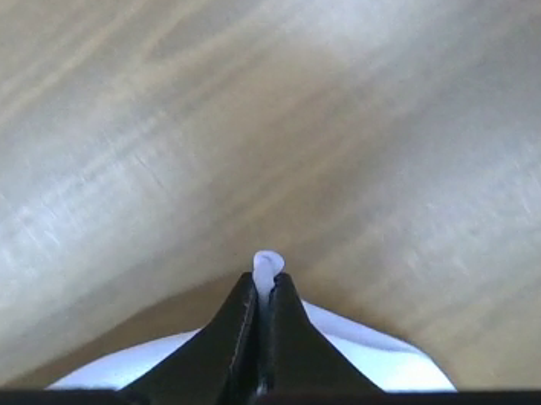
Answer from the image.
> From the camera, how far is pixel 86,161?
From the lens, pixel 86,161 is about 7.1 inches away.
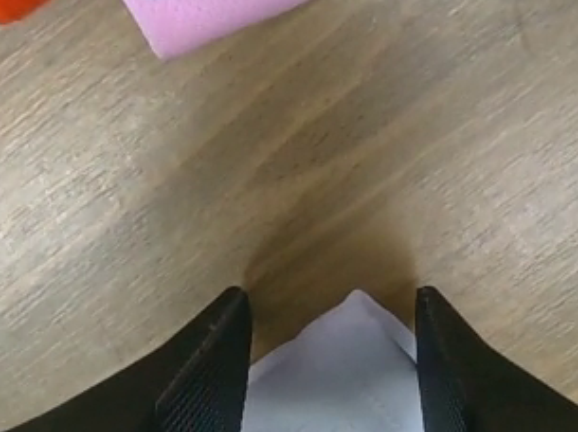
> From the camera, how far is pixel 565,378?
From the lens, pixel 565,378 is about 6.2 inches away.
